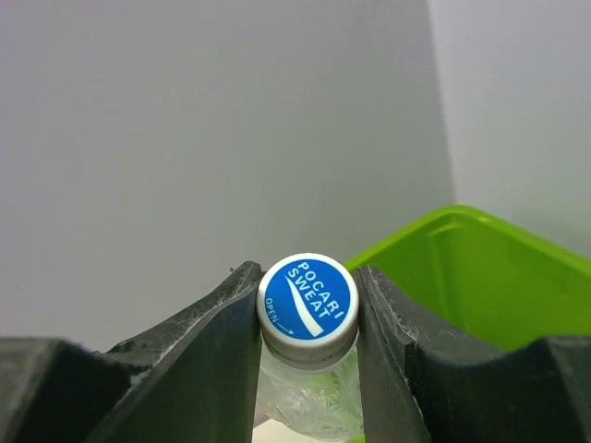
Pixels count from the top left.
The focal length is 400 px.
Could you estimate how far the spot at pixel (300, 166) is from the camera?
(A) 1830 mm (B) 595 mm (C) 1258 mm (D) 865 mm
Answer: (B)
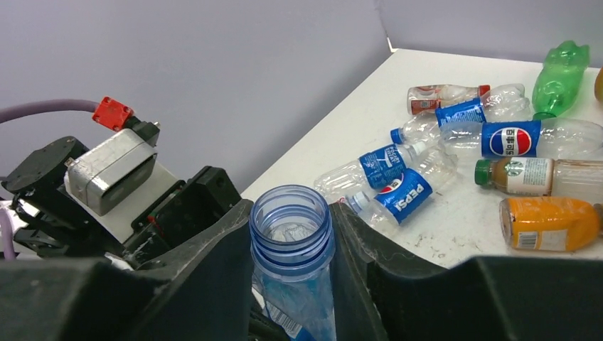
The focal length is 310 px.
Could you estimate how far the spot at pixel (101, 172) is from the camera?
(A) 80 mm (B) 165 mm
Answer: (B)
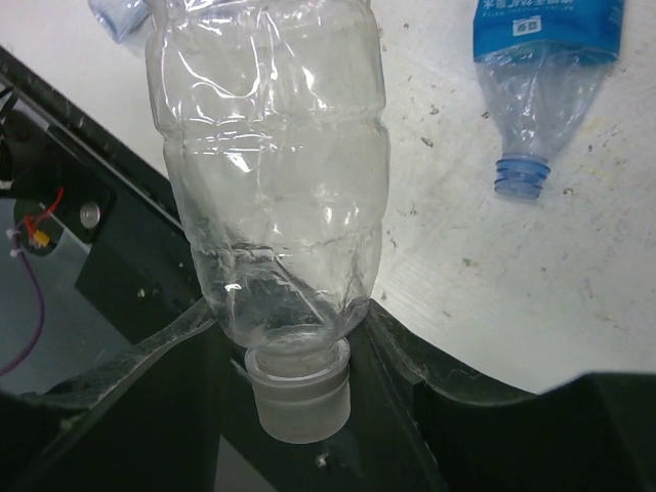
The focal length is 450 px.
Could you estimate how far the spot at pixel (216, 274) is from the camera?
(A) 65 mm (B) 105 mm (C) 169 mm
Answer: (B)
